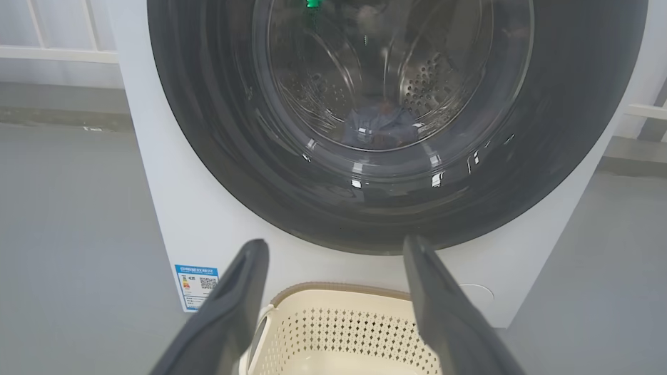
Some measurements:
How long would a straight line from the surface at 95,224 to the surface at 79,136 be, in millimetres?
485 millimeters
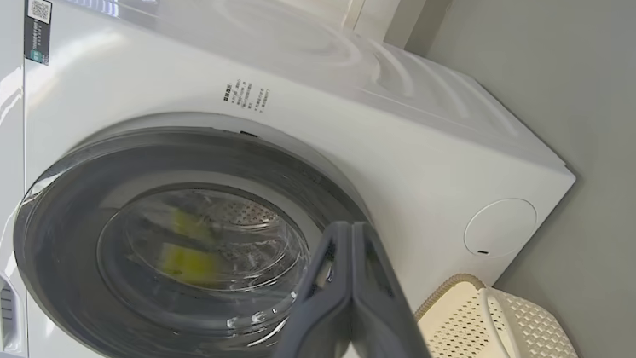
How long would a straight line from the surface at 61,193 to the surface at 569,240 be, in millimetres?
614 millimeters
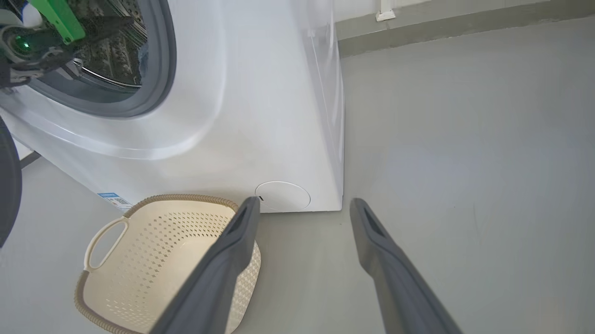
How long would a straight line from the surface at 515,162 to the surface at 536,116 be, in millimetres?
157 millimeters
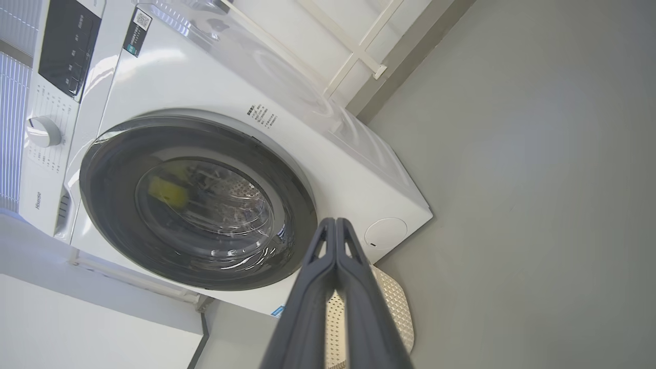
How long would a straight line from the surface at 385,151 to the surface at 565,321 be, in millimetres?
518 millimeters
